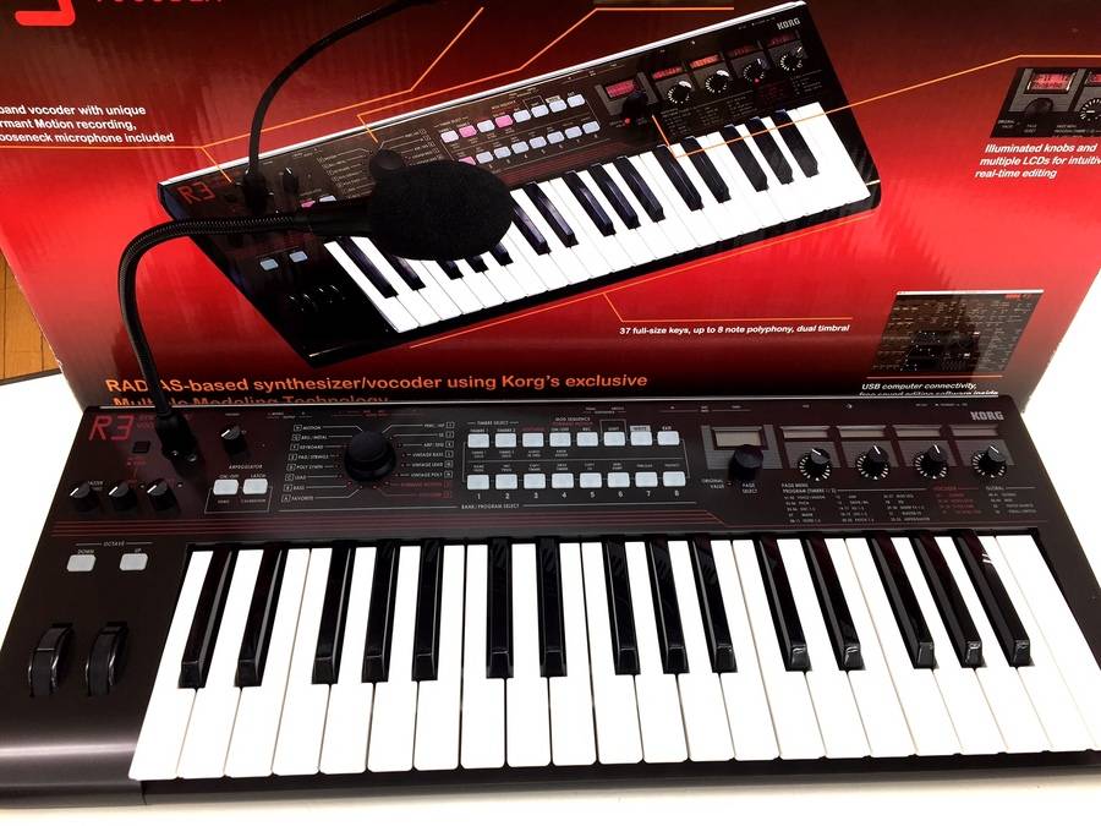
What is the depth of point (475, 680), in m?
0.51
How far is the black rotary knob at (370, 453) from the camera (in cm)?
59.1
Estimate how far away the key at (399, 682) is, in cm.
51.9
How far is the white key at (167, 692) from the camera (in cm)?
51.5
